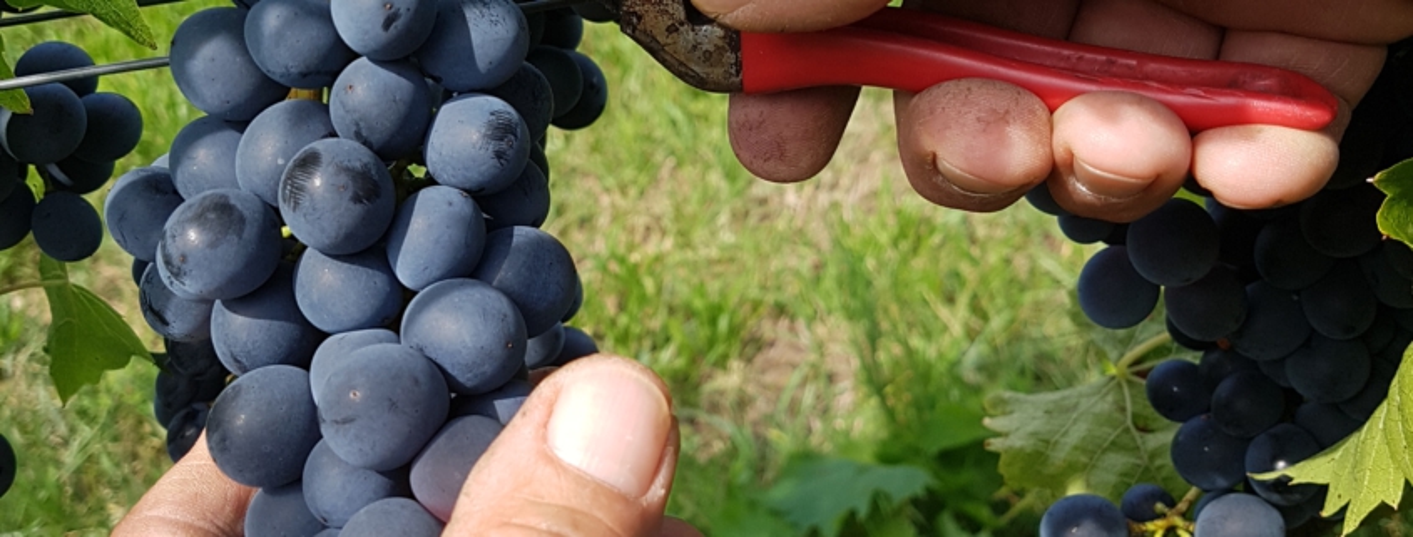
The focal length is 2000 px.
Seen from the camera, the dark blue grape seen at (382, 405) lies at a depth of 24.0 centimetres.
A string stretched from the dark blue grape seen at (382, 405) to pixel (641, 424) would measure 3.3 centimetres.
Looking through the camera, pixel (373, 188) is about 24.7 centimetres away.
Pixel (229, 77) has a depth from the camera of 25.8 centimetres.
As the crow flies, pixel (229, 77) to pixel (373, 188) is 2.8 centimetres.
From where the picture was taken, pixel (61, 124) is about 29.1 centimetres away.
